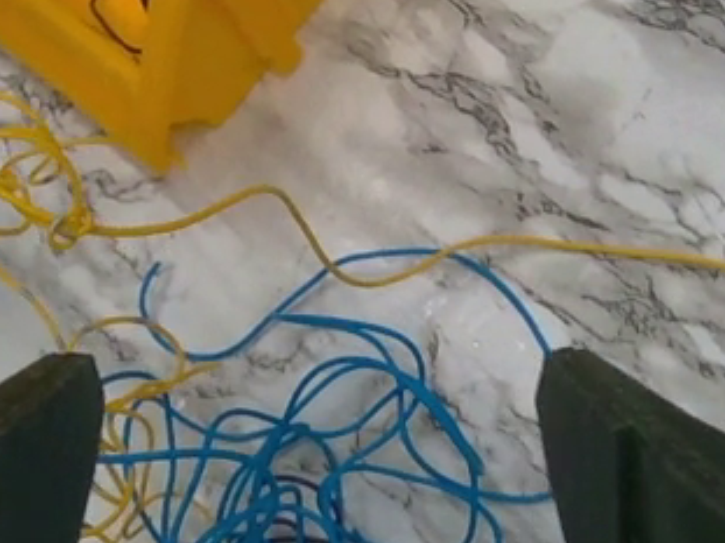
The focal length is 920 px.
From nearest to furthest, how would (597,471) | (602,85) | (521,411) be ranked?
1. (597,471)
2. (521,411)
3. (602,85)

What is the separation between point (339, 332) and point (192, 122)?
0.091 m

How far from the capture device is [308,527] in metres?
0.262

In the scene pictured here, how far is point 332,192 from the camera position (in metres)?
0.292

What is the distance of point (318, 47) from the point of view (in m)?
0.307

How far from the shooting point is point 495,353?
10.50 inches

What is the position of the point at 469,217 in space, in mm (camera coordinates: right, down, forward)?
(33, -16, 280)

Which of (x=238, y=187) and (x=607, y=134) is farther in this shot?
(x=238, y=187)

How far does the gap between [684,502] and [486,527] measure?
0.564 feet

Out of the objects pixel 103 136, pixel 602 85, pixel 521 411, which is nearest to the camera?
pixel 521 411

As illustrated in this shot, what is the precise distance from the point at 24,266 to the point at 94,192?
34mm

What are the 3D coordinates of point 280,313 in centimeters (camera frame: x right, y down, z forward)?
(-2.5, 1.3, 28.4)

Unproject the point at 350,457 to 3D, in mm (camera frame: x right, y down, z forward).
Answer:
(-3, 54, 267)

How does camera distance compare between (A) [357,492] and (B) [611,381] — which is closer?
(B) [611,381]

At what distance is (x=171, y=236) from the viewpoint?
0.300 meters

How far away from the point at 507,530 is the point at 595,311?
6.7cm

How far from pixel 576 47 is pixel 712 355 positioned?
104mm

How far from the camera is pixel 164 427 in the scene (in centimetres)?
28.2

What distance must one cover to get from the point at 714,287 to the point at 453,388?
0.259ft

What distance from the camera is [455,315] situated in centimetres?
27.2

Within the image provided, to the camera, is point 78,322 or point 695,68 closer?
point 695,68

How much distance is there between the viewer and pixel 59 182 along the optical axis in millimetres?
315

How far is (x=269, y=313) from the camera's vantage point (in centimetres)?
28.5
